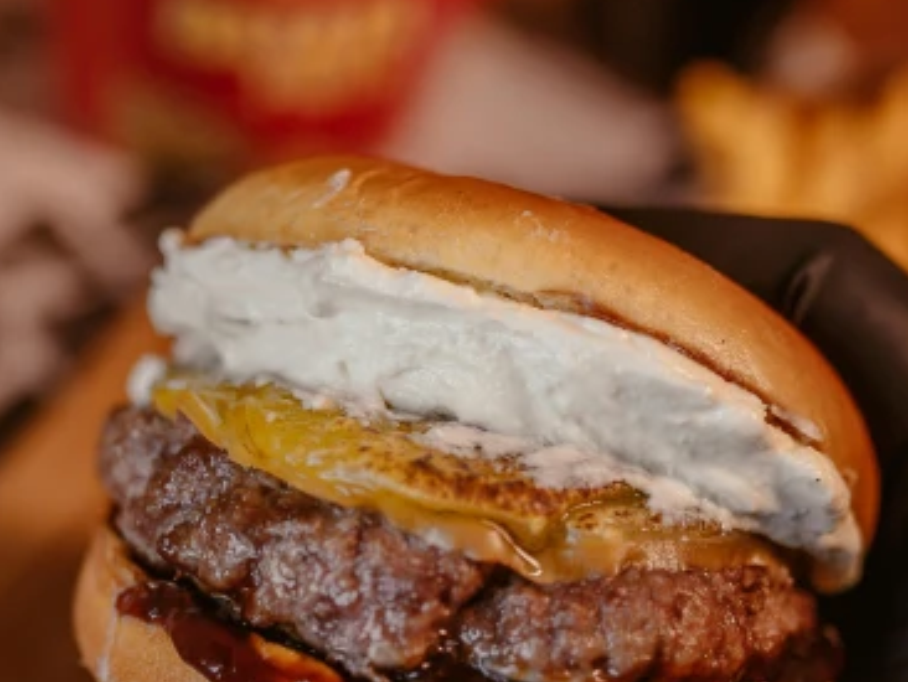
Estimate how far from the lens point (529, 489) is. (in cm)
25.6 cm from the camera.

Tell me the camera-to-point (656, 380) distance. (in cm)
About 24.8 cm from the camera.

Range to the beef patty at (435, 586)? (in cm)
Close to 25.4 cm.

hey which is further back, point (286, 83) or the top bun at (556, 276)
Farther: point (286, 83)

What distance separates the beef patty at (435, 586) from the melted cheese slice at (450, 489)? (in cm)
My estimate is 1.3 cm.

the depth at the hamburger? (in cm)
I'd estimate 25.4 cm.

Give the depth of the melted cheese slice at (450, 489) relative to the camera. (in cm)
Somewhere near 25.3 cm.

